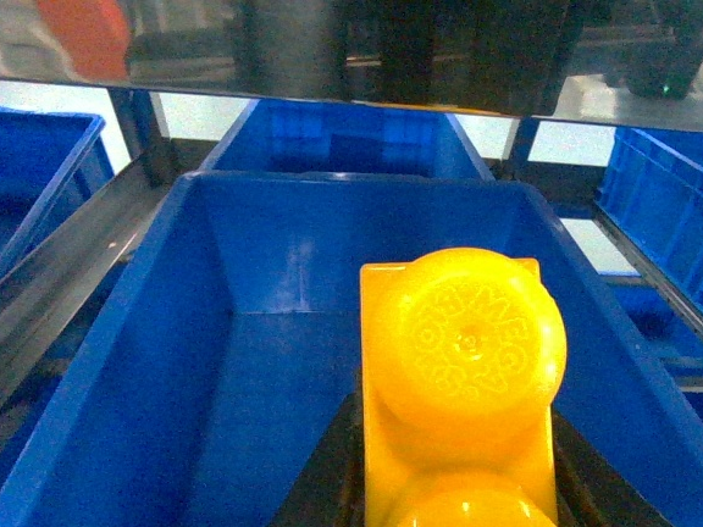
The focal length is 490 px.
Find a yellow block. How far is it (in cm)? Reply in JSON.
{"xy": [460, 401], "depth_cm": 6.6}
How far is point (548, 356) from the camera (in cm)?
6.7
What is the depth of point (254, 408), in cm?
48.1
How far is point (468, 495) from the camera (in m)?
0.067
